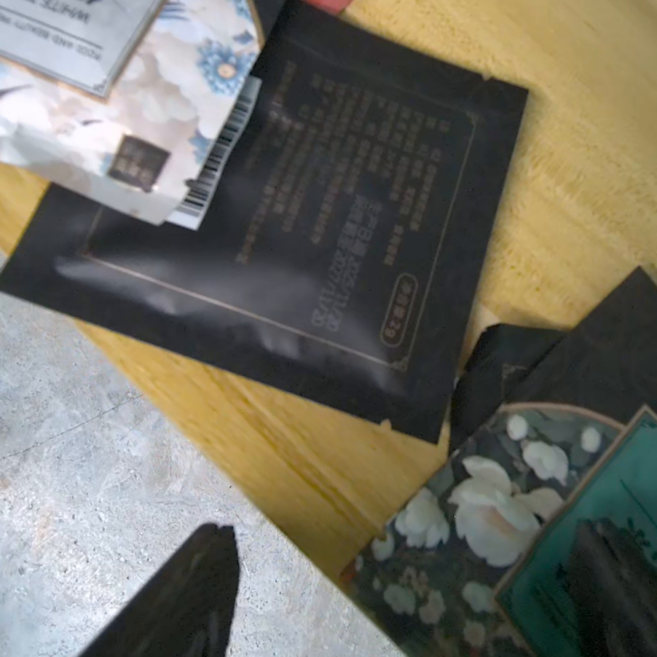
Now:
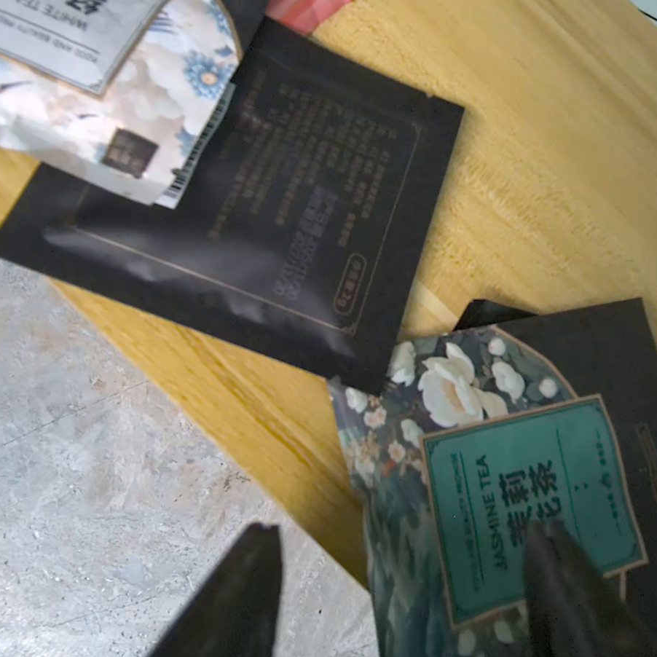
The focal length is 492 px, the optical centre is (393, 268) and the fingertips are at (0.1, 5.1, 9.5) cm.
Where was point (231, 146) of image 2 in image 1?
[259, 152]
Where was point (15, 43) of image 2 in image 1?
[12, 42]
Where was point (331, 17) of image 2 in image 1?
out of view
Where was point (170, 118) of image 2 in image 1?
[182, 120]
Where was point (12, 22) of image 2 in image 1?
[8, 18]
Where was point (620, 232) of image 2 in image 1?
out of view
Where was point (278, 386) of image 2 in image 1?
[312, 425]
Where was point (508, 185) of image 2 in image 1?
[579, 178]
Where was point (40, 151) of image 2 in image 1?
[41, 165]
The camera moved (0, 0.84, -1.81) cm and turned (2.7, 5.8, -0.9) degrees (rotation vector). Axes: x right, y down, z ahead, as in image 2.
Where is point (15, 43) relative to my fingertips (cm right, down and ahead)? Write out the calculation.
In image 1: (12, 42)
Lens distortion: small
Without the rotation = (12, 42) rotated by (-2.7, -5.8, 0.9) degrees = (-61, 44)
Parallax in x = -61 - 15 = -76 px
Pixels from centre = -61 - 393 = -454 px
Depth = (focal length * move right - pixels from centre * move ahead) / parallax = (492 * 0 - (-454) * (-1.81)) / (-76) = (0 - 821.74) / (-76) = -821.74 / (-76) = 10.8 cm
Right of the camera ≈ -8.4 cm
Down from the camera ≈ -4.6 cm
From the fingertips = (right, down, depth) - fingertips = (-8.4, -4.6, 10.8) - (0.1, 5.1, 9.5) = (-8.5, -9.7, 1.3) cm
Between the fingers? no
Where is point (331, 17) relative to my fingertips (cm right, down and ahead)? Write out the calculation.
In image 1: out of view, so can't triangulate
Estimated depth ≈ 14.3 cm
Right of the camera ≈ -1.8 cm
Down from the camera ≈ -6.8 cm
From the fingertips = (right, down, depth) - fingertips = (-1.8, -6.8, 14.3) - (0.1, 5.1, 9.5) = (-1.9, -11.9, 4.8) cm
Between the fingers? no
